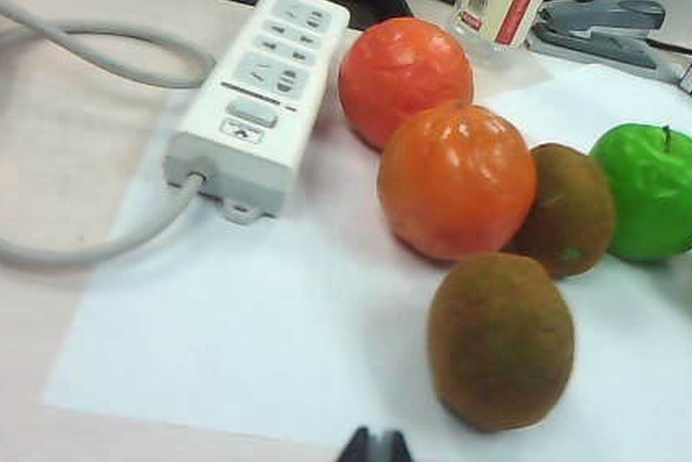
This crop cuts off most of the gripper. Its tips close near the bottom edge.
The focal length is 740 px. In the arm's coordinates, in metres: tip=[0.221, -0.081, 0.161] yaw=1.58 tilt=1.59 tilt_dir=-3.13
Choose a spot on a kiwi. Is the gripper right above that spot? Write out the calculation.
Kiwi: pixel (499, 331)
Spot straight below the gripper: below the picture
Error right in the picture ≈ 0.058 m
Error up in the picture ≈ 0.141 m
Picture right, in the arm's axes = (cos(yaw), sin(yaw)) = (cos(1.58), sin(1.58)) = (-0.009, 1.000)
Picture up, in the arm's axes = (-sin(yaw), cos(yaw)) = (-1.000, -0.009)
Move = error right × picture right + error up × picture up = 0.058 × (-0.009, 1.000) + 0.141 × (-1.000, -0.009) = (-0.142, 0.057) m
New position = tip + move = (0.221, -0.081) + (-0.142, 0.057) = (0.079, -0.024) m
Distance to move = √((-0.142)² + 0.057²) = 0.153 m
Lined up (within 0.02 m)? 0.153 ≥ 0.02, so no
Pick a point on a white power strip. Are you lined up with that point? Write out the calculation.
White power strip: pixel (242, 135)
Spot straight below the gripper: below the picture
Error right in the picture ≈ -0.059 m
Error up in the picture ≈ 0.230 m
Picture right, in the arm's axes = (cos(yaw), sin(yaw)) = (cos(1.58), sin(1.58)) = (-0.009, 1.000)
Picture up, in the arm's axes = (-sin(yaw), cos(yaw)) = (-1.000, -0.009)
Move = error right × picture right + error up × picture up = -0.059 × (-0.009, 1.000) + 0.230 × (-1.000, -0.009) = (-0.229, -0.061) m
New position = tip + move = (0.221, -0.081) + (-0.229, -0.061) = (-0.008, -0.142) m
Distance to move = √((-0.229)² + (-0.061)²) = 0.237 m
Lined up (within 0.02 m)? 0.237 ≥ 0.02, so no
